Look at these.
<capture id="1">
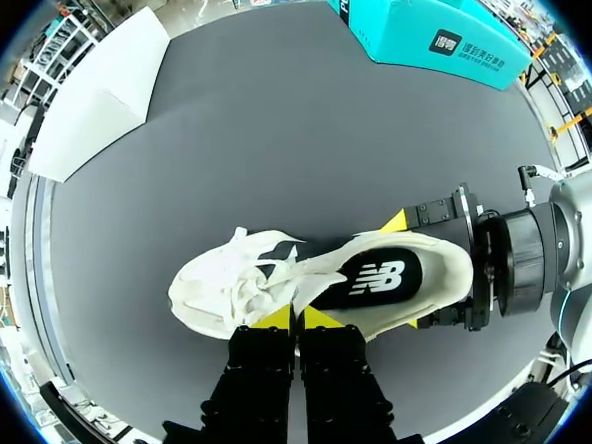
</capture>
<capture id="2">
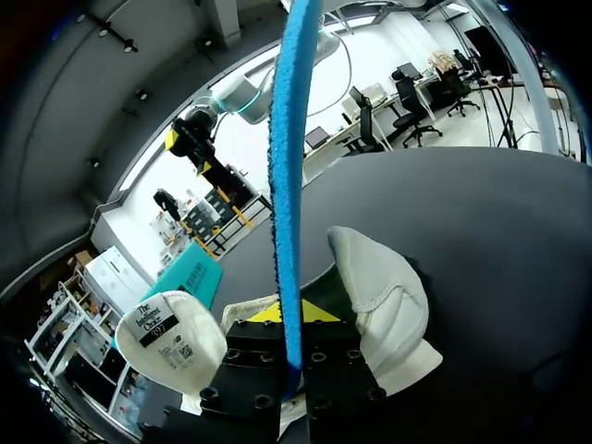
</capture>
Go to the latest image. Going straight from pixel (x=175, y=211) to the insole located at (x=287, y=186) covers 2779 millimetres.
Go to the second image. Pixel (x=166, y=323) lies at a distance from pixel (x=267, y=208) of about 3030 millimetres.
